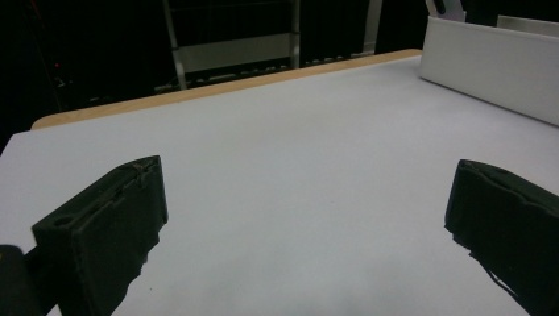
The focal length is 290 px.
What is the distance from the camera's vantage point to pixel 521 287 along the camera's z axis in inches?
2.67

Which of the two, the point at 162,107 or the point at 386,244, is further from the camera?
the point at 162,107

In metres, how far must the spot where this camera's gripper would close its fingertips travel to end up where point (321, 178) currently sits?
0.16

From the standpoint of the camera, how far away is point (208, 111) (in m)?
0.39

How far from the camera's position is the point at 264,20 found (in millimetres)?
1803

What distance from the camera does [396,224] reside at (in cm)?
21.8

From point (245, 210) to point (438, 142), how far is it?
227mm

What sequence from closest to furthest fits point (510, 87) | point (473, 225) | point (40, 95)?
1. point (473, 225)
2. point (510, 87)
3. point (40, 95)

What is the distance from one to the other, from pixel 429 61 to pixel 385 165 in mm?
268

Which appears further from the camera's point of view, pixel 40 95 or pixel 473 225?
pixel 40 95

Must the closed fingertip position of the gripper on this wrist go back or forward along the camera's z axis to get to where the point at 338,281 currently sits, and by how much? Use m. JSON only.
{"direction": "forward", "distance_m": 0.068}

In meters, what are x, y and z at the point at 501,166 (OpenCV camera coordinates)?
(0.220, 0.009, 0.278)

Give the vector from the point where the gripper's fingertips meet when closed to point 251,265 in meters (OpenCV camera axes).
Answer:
(-0.029, 0.066, 0.079)

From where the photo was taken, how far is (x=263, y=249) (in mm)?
202

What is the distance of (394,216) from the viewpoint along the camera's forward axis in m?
0.23

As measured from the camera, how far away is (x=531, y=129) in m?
0.34

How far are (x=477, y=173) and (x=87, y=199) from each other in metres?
0.10

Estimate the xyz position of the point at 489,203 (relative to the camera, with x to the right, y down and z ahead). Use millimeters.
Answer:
(55, 12, 74)

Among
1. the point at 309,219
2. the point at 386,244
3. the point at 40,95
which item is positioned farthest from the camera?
the point at 40,95

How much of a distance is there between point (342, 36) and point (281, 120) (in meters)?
2.42

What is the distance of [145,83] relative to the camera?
5.189 ft

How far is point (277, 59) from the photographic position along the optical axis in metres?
2.01

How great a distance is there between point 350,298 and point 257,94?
1.085 ft

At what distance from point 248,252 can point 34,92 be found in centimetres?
139.1

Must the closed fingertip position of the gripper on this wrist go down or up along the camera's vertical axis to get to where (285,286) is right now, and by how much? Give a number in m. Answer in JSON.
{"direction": "down", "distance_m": 0.074}

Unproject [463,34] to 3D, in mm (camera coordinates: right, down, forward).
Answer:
(255, -170, 390)

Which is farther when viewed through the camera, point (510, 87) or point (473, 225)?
point (510, 87)
